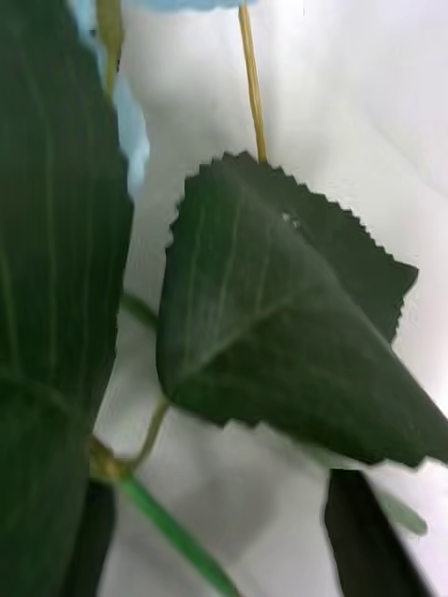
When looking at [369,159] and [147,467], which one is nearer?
[147,467]

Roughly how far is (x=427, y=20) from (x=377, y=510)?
0.603 feet

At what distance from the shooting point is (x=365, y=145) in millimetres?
137

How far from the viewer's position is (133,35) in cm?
12.0

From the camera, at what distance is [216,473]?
4.55 inches

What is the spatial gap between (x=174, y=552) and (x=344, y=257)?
4.22 inches

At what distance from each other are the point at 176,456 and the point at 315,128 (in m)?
0.123

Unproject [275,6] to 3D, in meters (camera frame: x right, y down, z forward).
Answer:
(0.020, -0.108, 0.133)

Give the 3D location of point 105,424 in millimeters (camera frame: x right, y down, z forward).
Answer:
(-35, 38, 109)

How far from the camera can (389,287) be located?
5.08 inches

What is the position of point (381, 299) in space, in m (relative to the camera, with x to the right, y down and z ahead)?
(0.055, 0.000, 0.125)

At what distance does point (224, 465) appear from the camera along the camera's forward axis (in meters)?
0.116

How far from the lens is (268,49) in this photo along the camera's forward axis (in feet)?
0.430

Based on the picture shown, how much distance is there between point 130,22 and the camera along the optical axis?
0.120m

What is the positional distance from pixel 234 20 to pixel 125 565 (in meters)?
0.183

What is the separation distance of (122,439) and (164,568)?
0.041 metres

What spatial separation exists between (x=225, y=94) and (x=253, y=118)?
0.013 m

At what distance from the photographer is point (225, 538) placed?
0.376 feet

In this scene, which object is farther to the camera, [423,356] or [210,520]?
[423,356]

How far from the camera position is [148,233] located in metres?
0.116
